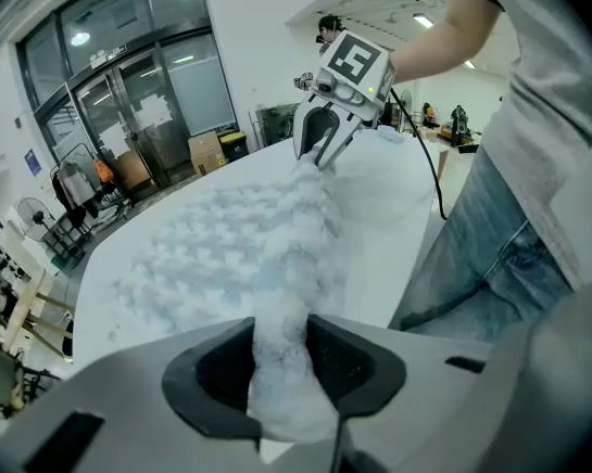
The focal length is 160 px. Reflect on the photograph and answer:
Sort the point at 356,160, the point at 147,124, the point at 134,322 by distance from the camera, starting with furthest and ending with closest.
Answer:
the point at 147,124 > the point at 356,160 > the point at 134,322

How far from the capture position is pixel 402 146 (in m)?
0.492

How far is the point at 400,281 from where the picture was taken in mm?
164

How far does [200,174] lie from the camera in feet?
7.067

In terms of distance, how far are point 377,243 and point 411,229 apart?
6.8 centimetres

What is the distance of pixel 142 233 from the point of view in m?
0.273

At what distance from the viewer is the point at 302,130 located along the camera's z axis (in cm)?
23.0

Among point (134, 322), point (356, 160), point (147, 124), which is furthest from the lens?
point (147, 124)

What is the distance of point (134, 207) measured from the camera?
2.232 m

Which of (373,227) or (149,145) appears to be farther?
(149,145)

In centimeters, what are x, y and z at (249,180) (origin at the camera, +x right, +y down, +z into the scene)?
(-11.6, -14.2, 38.9)

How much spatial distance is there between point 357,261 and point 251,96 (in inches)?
129.26

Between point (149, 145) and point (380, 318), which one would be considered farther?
point (149, 145)

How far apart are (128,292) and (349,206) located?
1.227 feet

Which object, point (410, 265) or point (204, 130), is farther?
point (204, 130)

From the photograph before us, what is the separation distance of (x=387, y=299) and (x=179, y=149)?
3.536 meters

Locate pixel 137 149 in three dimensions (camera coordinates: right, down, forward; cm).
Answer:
(-275.8, -158.1, 191.8)

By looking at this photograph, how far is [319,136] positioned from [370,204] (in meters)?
0.147

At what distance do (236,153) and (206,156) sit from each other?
0.567m

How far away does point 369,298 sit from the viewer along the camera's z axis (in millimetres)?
154

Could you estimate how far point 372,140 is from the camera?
0.547 meters

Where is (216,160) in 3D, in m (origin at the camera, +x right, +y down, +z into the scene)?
(-1.168, -1.161, 2.153)

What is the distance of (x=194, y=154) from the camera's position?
2032 mm
